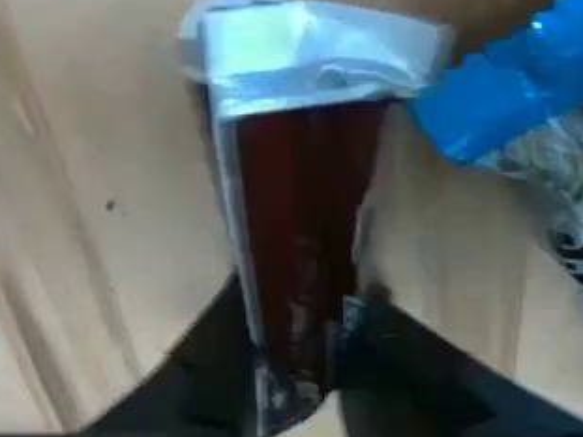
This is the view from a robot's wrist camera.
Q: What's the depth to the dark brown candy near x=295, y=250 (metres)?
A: 0.083 m, roughly.
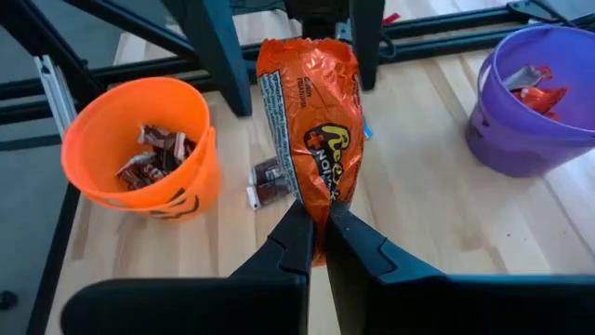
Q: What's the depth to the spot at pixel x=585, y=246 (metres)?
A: 0.321 m, roughly.
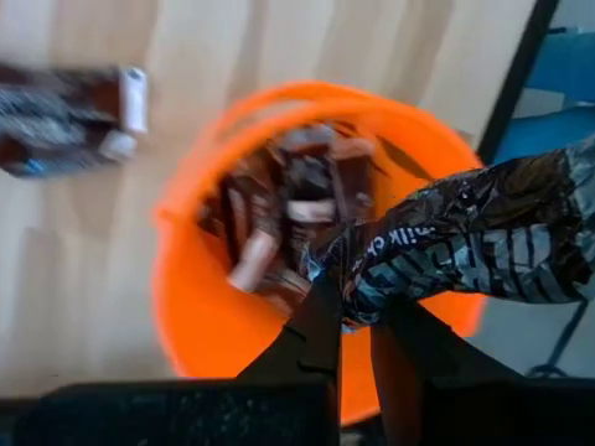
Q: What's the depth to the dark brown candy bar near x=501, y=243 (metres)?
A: 0.070 m, roughly.
